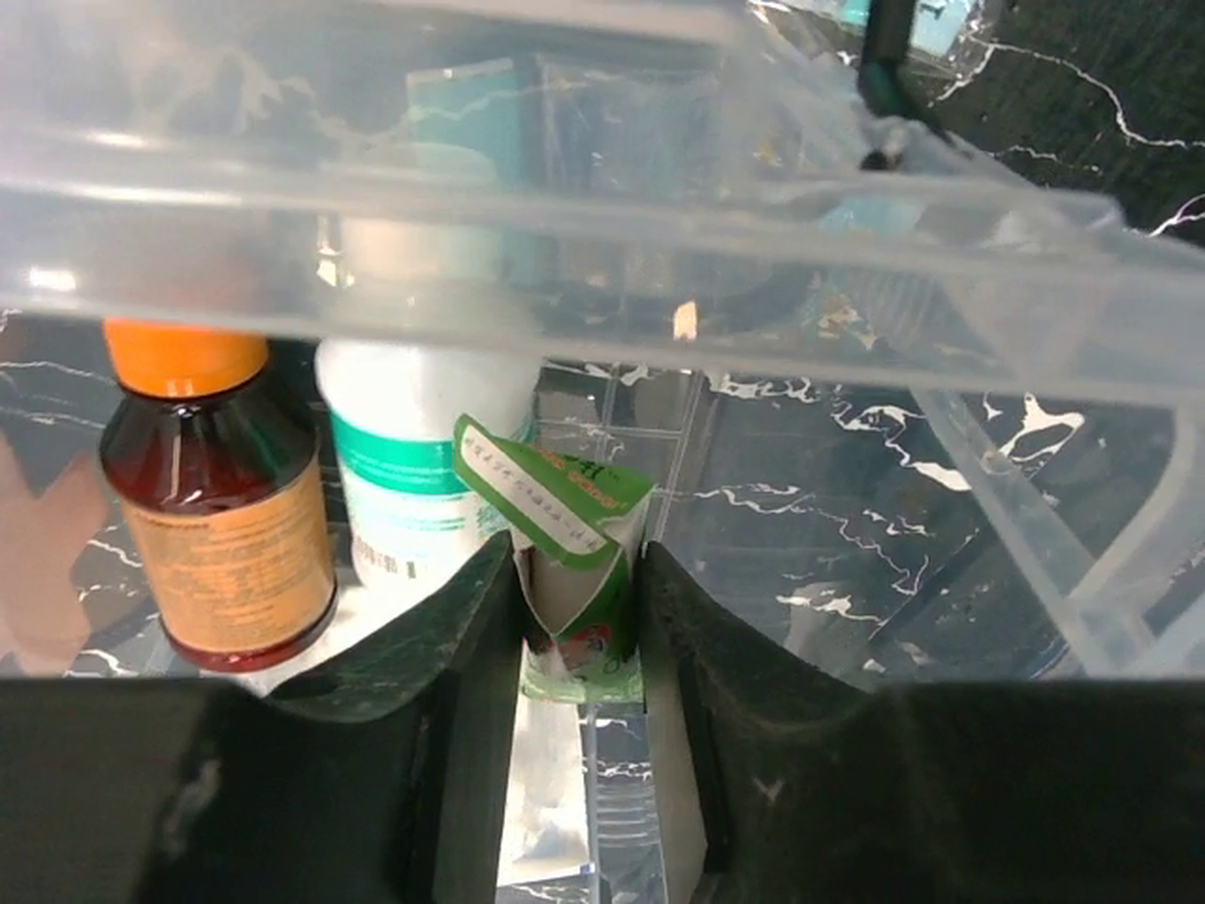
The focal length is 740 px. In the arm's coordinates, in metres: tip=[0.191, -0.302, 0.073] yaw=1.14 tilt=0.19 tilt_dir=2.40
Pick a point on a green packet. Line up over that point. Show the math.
Green packet: at (575, 513)
Where the gripper would land: (579, 551)
Gap right in the picture: about -0.001 m
Gap up in the picture: about 0.025 m
Picture right, in the arm's axes = (cos(yaw), sin(yaw)) = (cos(1.14), sin(1.14)) = (0.418, 0.909)
Picture up, in the arm's axes = (-sin(yaw), cos(yaw)) = (-0.909, 0.418)
Move = gap right * picture right + gap up * picture up = -0.001 * (0.418, 0.909) + 0.025 * (-0.909, 0.418) = (-0.023, 0.010) m
New position = tip + move = (0.191, -0.302) + (-0.023, 0.010) = (0.168, -0.292) m
Length of the move = sqrt((-0.023)^2 + 0.010^2) = 0.025 m
Lined up before the move (within 0.02 m)? 0.025 >= 0.02, so no
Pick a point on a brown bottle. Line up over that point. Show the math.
Brown bottle: at (208, 443)
Where the gripper would land: (579, 551)
Gap right in the picture: about -0.076 m
Gap up in the picture: about 0.016 m
Picture right, in the arm's axes = (cos(yaw), sin(yaw)) = (cos(1.14), sin(1.14)) = (0.418, 0.909)
Picture up, in the arm's axes = (-sin(yaw), cos(yaw)) = (-0.909, 0.418)
Move = gap right * picture right + gap up * picture up = -0.076 * (0.418, 0.909) + 0.016 * (-0.909, 0.418) = (-0.046, -0.062) m
New position = tip + move = (0.191, -0.302) + (-0.046, -0.062) = (0.145, -0.364) m
Length of the move = sqrt((-0.046)^2 + (-0.062)^2) = 0.077 m
Lined up before the move (within 0.02 m)? 0.077 >= 0.02, so no
